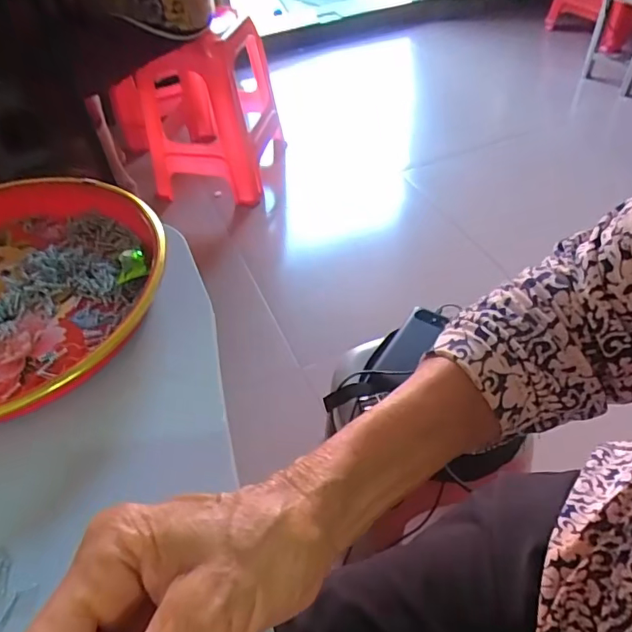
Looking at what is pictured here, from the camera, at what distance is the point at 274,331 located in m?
1.741

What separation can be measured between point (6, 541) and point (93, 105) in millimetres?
1613

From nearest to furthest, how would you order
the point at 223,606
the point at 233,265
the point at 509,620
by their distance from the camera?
the point at 223,606 → the point at 509,620 → the point at 233,265

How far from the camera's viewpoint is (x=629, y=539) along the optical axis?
0.286 m

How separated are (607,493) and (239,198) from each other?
148.9 cm

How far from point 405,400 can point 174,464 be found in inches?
4.99

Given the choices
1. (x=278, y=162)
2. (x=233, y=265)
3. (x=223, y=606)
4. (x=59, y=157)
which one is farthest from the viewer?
(x=278, y=162)

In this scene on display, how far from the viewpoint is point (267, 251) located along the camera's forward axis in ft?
5.880

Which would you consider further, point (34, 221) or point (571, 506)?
point (34, 221)

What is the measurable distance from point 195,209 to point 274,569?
5.811 feet

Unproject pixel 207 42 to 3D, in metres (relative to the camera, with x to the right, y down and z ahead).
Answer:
(-0.306, -0.773, 1.476)

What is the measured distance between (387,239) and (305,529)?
1.977 meters

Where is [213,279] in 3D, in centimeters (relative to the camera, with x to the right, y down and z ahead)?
(-32.6, -11.5, 165.3)

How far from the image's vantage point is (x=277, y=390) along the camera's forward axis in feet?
4.199

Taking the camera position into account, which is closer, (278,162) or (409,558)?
(409,558)

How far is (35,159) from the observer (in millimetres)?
1881

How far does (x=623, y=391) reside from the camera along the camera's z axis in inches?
12.12

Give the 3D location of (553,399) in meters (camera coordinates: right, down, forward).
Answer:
(0.131, 0.046, 0.288)

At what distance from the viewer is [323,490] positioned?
0.673 ft

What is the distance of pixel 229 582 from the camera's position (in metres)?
0.168

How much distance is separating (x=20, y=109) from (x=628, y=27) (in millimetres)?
2450

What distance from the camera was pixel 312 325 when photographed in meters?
2.058

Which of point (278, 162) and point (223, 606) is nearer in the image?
point (223, 606)
